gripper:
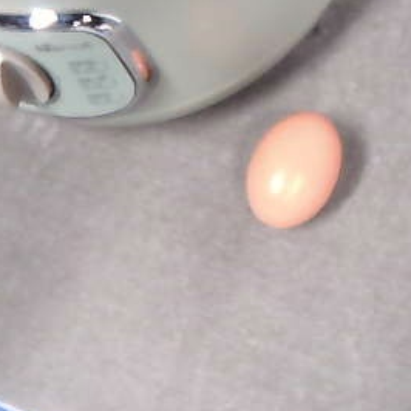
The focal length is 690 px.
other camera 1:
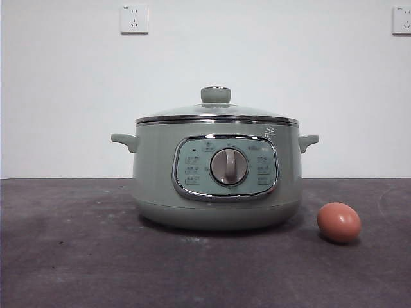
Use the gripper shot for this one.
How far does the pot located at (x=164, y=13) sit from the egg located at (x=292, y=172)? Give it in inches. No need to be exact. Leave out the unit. 4
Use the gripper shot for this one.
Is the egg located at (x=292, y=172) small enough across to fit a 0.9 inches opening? No
